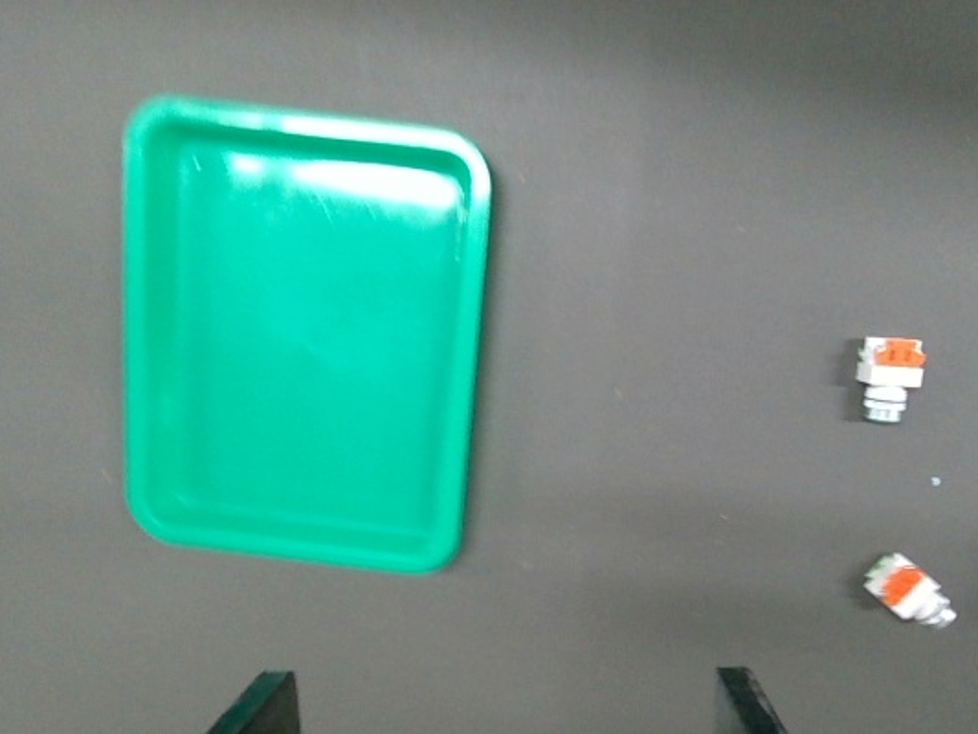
The width across the tray works out to 10.4 inches.
